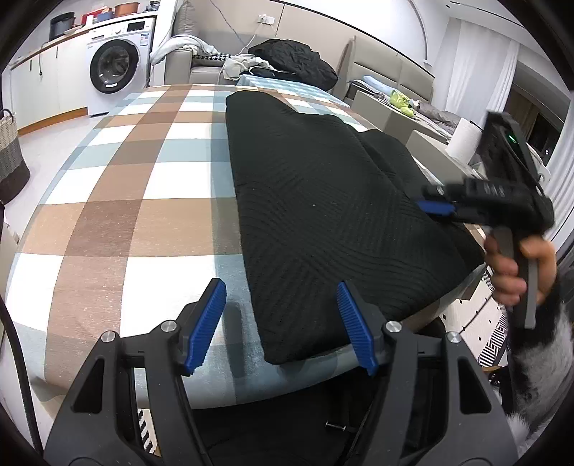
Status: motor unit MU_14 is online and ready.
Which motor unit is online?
MU_14
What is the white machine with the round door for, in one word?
Laundry
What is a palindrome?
A palindrome is a word or phrase that reads the same forwards and backwards.
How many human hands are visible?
Just one
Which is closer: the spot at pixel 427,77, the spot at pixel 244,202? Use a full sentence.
Of the spot at pixel 244,202 and the spot at pixel 427,77, the one nearer the lens is the spot at pixel 244,202.
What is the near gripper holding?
Its jaws are open around the lower edge of a black cloth, with no clear grip on it.
